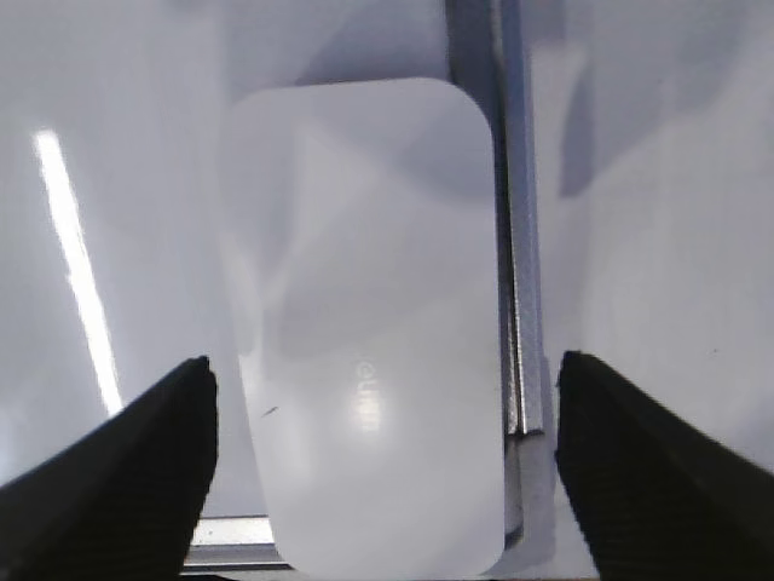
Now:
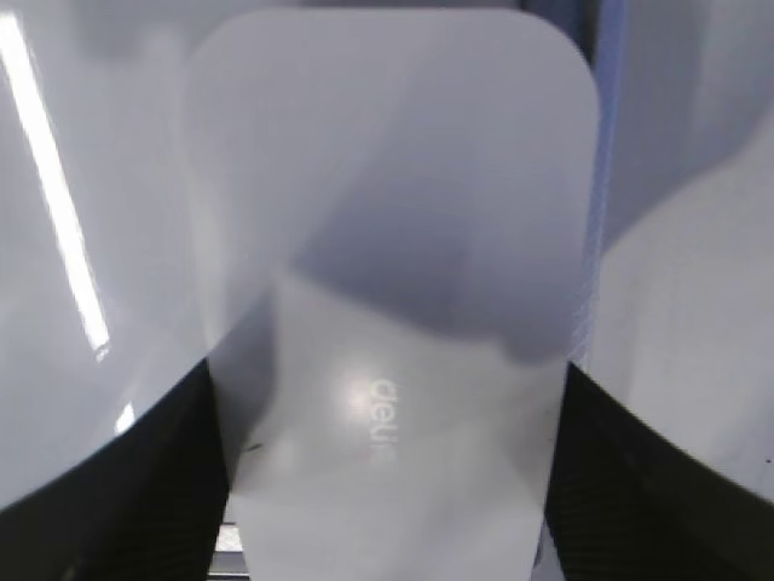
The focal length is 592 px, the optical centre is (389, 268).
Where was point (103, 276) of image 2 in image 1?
[160, 298]
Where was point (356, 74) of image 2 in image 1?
[344, 126]
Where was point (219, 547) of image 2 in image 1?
[247, 540]
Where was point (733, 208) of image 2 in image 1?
[649, 227]
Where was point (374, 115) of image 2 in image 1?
[357, 152]
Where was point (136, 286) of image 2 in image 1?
[185, 305]
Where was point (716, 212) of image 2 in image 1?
[636, 230]
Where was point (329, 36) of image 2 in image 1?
[326, 102]
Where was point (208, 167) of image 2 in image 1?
[245, 193]
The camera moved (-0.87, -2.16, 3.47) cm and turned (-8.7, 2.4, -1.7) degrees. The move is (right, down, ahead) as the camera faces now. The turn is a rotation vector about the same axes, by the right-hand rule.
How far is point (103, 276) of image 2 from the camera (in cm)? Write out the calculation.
In image 1: (160, 298)
Lens distortion: small
Corrected for the turn = (160, 298) rotated by (8.7, -2.4, 1.7) degrees = (130, 200)
Parallax in y = 200 - 276 = -76 px
Pixels from centre = 200 - 268 = -68 px
Depth = (focal length · move down - pixels from centre · move ahead) / parallax = (592 · (-2.16) - (-68) · 3.47) / (-76) = (-1278.72 - (-235.96)) / (-76) = -1042.76 / (-76) = 13.7 cm
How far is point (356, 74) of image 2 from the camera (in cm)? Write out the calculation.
In image 1: (344, 126)
Lens distortion: small
Corrected for the turn = (344, 126) rotated by (8.7, -2.4, 1.7) degrees = (322, 24)
Parallax in y = 24 - 74 = -50 px
Pixels from centre = 24 - 268 = -244 px
Depth = (focal length · move down - pixels from centre · move ahead) / parallax = (592 · (-2.16) - (-244) · 3.47) / (-50) = (-1278.72 - (-846.68)) / (-50) = -432.04 / (-50) = 8.6 cm
